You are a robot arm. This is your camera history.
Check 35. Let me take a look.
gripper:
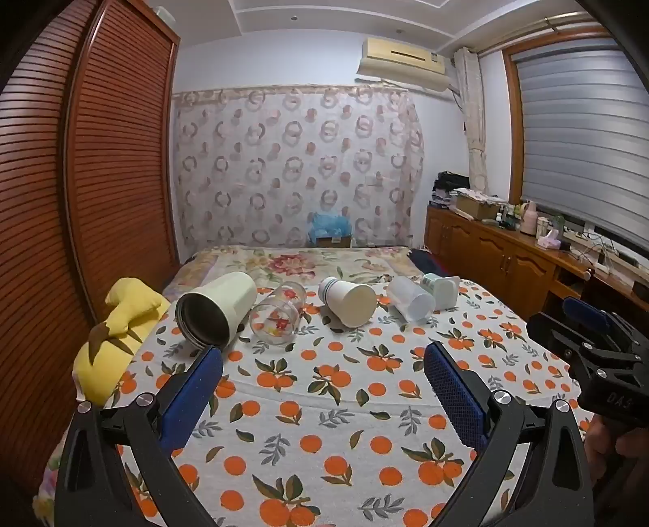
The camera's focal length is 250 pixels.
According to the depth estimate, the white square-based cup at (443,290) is 16.6 inches from the camera.
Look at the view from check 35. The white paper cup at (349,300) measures 2.4 inches across.
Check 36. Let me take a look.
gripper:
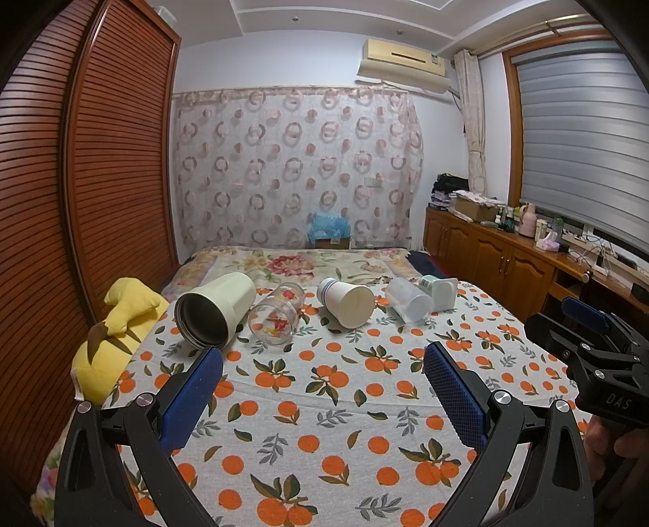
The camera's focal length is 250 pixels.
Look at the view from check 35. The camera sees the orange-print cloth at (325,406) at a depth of 9.7 inches.
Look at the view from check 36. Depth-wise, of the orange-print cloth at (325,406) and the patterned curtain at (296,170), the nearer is the orange-print cloth.
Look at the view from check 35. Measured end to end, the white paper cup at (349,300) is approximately 3.8 inches.
